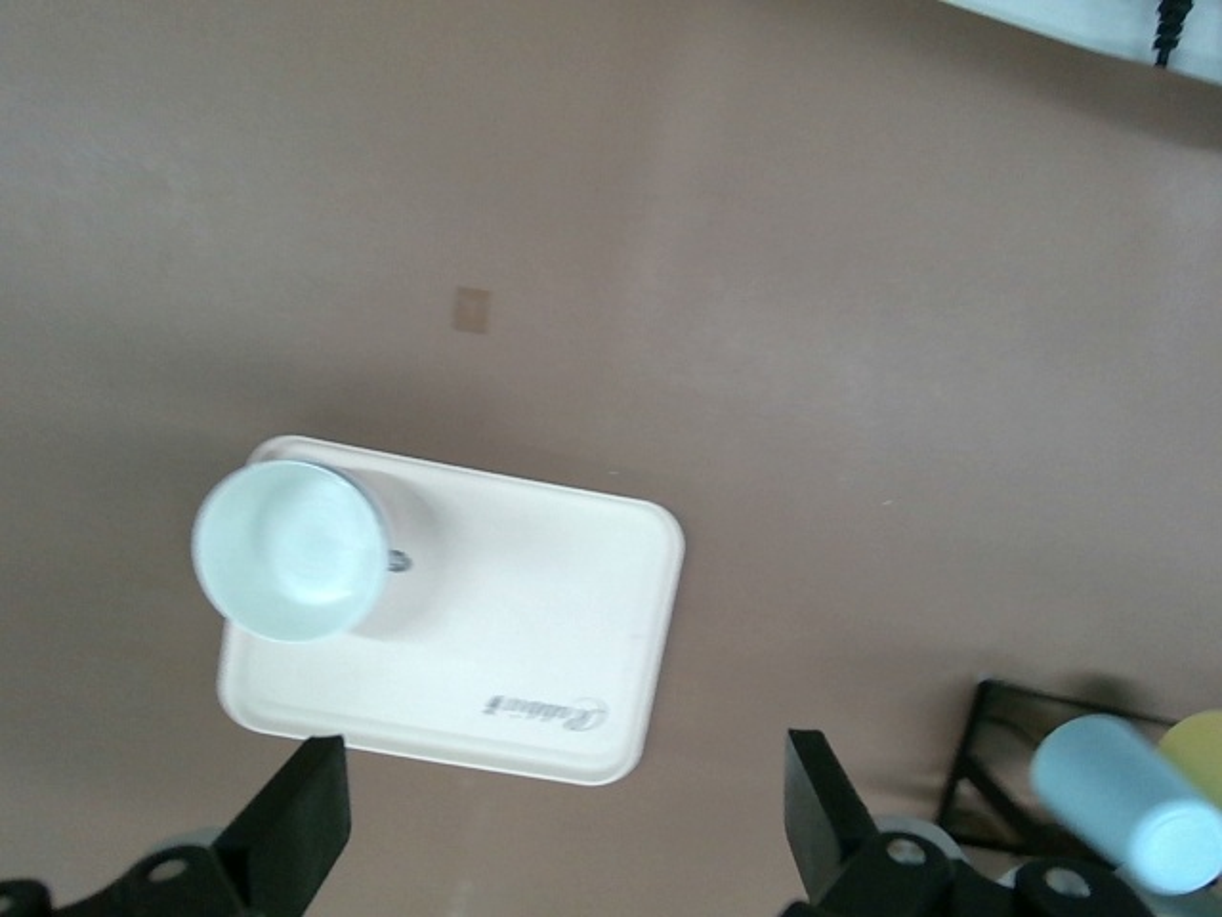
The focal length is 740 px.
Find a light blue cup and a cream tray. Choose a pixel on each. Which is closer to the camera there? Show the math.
Light blue cup: pixel (1127, 803), depth ~ 42.3 cm
Cream tray: pixel (554, 612), depth ~ 53.8 cm
Depths: 42.3 < 53.8
Closer to the camera: light blue cup
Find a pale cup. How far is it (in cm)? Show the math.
Pixel: (291, 551)
Opposite edges: (291, 461), (291, 640)
Span in pixels = 640 - 461 = 179 px
Actual span ~ 11.8 cm
Distance = focal length * actual span / span in pixels = 740 * 11.8 / 179 = 48.8 cm
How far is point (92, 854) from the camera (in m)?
0.55
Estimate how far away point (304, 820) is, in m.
0.13
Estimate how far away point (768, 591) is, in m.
0.54
